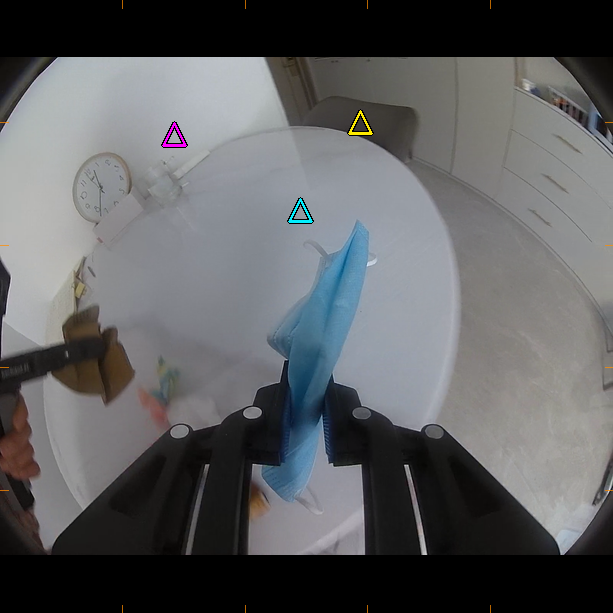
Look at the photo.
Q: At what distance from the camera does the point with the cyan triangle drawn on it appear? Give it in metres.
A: 0.360 m
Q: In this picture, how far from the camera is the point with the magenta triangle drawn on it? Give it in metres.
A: 0.553 m
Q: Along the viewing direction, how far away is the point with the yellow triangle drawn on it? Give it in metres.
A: 0.461 m
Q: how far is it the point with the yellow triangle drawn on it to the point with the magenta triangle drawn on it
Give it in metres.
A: 0.616 m
